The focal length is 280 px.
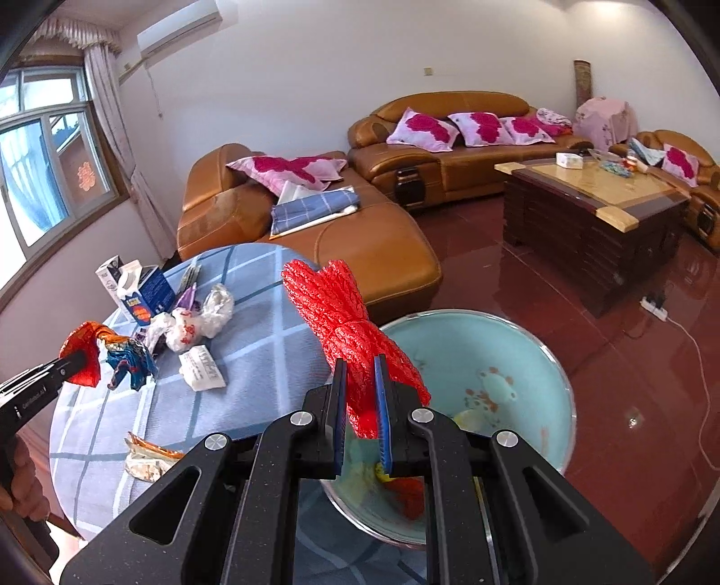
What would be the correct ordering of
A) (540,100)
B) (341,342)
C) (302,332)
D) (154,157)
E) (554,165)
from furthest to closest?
1. (540,100)
2. (154,157)
3. (554,165)
4. (302,332)
5. (341,342)

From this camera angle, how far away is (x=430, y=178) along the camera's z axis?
5.540 ft

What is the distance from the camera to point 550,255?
1.072 meters

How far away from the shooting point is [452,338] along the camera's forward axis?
288mm

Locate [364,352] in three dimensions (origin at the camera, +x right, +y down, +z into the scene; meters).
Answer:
(0.004, 0.026, 0.127)

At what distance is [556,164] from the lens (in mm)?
1077

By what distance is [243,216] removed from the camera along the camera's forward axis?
1.130 m

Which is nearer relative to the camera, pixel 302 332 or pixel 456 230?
pixel 302 332

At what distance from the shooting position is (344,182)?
1665mm

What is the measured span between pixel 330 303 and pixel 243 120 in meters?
2.613

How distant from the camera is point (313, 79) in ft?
6.286

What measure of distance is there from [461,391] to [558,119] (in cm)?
288.6

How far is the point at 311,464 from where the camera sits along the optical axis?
65 millimetres

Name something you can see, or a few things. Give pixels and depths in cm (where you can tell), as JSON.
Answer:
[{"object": "dark wooden coffee table", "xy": [590, 211]}, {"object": "shiny red floor", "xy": [517, 288], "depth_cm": 110.9}, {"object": "window", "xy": [40, 152]}, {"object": "air conditioner", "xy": [179, 24]}]

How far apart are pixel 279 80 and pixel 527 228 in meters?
2.298

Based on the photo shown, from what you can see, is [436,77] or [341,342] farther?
[436,77]

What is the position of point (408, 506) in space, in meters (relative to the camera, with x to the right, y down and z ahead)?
(0.070, 0.280, 0.287)

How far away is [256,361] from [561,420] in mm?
286
